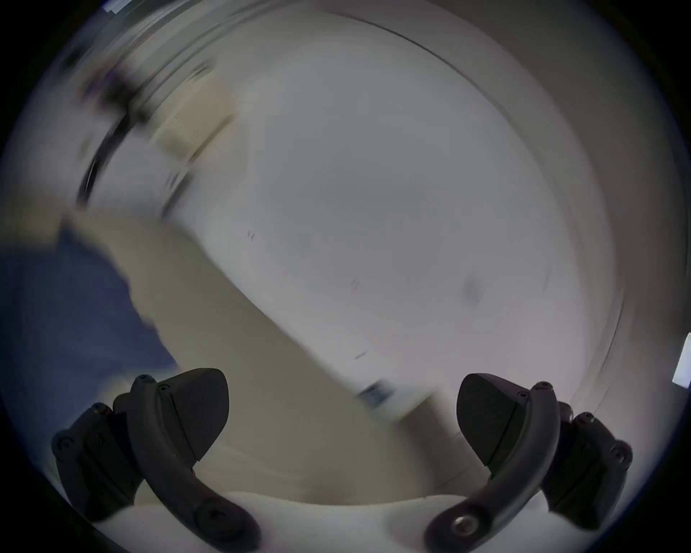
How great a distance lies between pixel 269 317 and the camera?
1097 millimetres

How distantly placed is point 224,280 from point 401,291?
102.1 cm

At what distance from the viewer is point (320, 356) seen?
1.148 meters

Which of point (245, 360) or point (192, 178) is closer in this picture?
point (245, 360)

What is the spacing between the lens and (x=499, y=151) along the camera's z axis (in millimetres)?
1188

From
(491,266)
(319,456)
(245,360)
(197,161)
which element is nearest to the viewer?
(319,456)

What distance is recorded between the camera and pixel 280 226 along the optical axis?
3.560 feet

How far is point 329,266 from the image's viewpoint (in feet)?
3.713

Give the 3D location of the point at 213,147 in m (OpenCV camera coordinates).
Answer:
(-0.893, -0.877, 0.998)

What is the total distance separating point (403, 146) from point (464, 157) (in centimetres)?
50.0

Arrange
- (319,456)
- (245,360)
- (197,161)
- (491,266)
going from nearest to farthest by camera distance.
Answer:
(319,456) < (245,360) < (197,161) < (491,266)

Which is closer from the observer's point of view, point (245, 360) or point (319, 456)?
point (319, 456)

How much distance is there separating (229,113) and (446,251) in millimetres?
1701

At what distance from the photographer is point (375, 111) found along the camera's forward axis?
43.10 inches

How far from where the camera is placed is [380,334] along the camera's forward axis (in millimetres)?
1193

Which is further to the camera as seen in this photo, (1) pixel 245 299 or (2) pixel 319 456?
(1) pixel 245 299

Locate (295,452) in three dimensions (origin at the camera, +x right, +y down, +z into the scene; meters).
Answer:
(-0.148, 0.513, 0.444)

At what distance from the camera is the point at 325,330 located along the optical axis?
1145 millimetres

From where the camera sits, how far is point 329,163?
3.591 ft

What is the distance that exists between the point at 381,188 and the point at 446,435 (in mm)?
1487

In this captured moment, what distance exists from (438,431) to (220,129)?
237.5 cm

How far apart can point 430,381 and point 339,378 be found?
64.0 centimetres

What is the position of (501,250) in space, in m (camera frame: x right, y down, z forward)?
(1.177, -0.205, 1.255)
